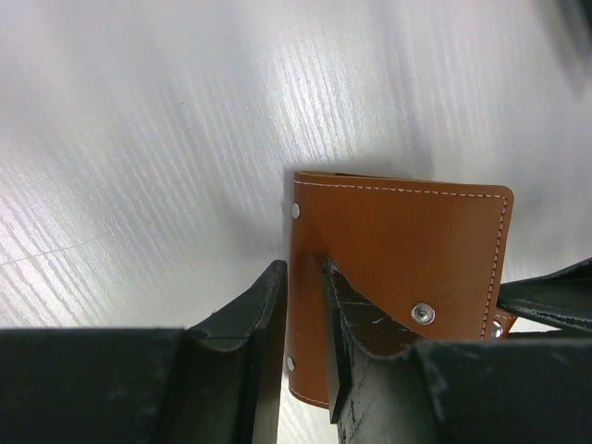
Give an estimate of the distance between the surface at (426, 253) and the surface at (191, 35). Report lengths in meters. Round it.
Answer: About 0.11 m.
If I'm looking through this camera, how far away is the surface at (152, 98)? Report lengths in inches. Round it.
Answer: About 5 in.
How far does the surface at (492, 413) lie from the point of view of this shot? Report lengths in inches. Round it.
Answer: About 1 in.
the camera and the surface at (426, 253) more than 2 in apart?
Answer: Yep.
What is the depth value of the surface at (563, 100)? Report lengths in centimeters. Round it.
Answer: About 18 cm.
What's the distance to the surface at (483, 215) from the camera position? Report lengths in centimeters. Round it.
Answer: About 13 cm.
